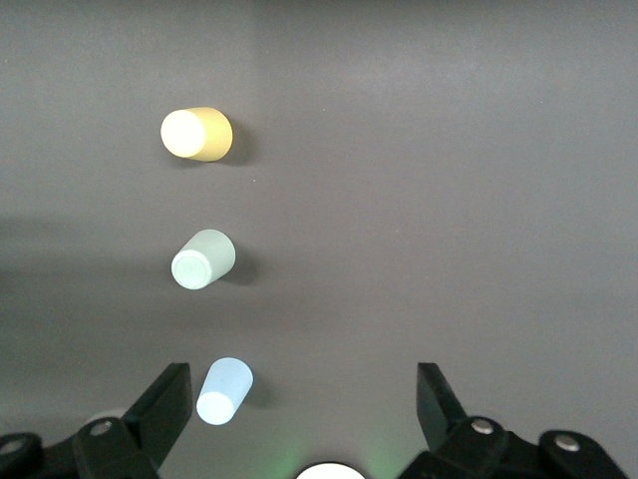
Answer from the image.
Query: How long is the blue cup, as best you can tell?
A) 21 cm B) 10 cm
Result: B
Query: need width of the blue cup
A) 6 cm B) 2 cm C) 4 cm D) 1 cm
Result: A
